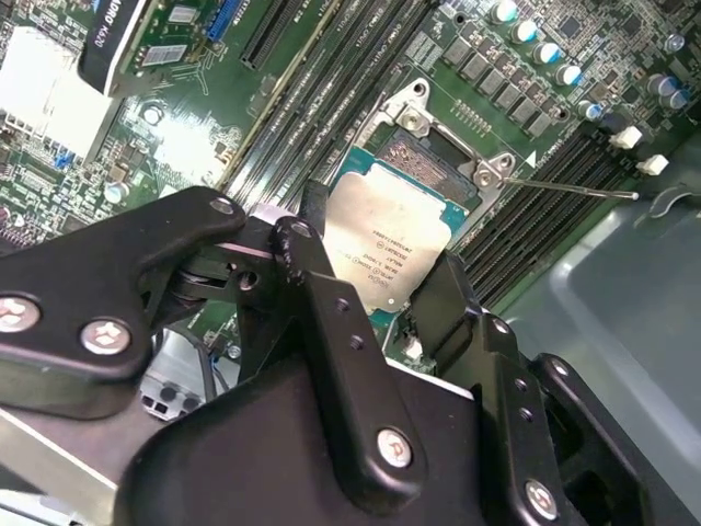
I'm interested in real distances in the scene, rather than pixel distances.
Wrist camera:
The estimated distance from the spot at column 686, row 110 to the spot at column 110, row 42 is 24 cm.
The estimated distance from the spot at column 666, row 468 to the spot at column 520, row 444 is 11 cm.
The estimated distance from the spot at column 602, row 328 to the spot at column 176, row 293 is 19 cm.
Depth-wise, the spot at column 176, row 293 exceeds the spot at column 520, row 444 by 2 cm.
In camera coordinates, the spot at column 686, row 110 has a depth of 20 cm.
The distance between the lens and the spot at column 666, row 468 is 14 cm.
